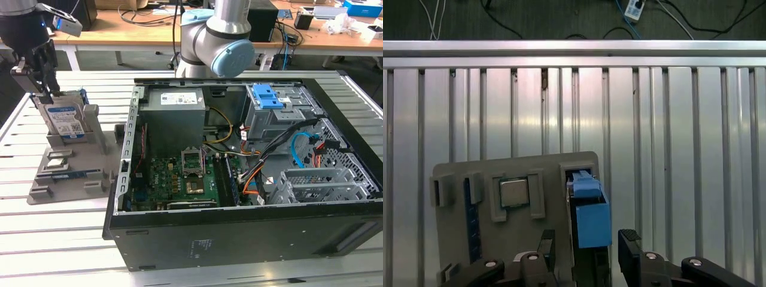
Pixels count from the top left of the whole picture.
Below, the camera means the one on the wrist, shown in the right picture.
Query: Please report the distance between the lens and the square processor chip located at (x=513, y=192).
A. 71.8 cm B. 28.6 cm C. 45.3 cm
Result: B
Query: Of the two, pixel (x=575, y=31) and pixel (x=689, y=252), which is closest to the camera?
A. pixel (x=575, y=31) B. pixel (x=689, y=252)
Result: B
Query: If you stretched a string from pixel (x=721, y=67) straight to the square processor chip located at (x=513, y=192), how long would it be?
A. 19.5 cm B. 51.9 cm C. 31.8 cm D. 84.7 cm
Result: C
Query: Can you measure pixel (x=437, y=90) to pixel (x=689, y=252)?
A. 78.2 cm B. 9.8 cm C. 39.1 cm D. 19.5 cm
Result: C
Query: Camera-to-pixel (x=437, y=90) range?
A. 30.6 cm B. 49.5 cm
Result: A
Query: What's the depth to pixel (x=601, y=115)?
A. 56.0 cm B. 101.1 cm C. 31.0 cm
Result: C
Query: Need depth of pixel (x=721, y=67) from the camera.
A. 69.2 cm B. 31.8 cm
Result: B
